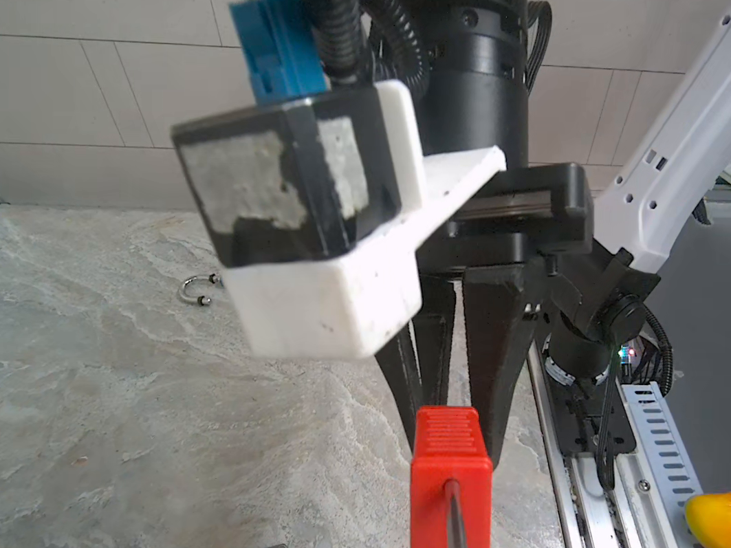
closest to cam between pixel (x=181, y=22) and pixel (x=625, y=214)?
pixel (x=625, y=214)

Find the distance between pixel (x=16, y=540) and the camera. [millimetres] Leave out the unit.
383

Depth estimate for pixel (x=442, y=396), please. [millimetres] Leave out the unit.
197

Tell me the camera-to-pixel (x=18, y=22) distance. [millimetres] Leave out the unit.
633

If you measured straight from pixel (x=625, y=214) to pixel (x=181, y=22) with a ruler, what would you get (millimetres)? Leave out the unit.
539

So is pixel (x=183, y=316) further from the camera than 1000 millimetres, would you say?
No.

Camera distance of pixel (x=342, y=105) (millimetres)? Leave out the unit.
83

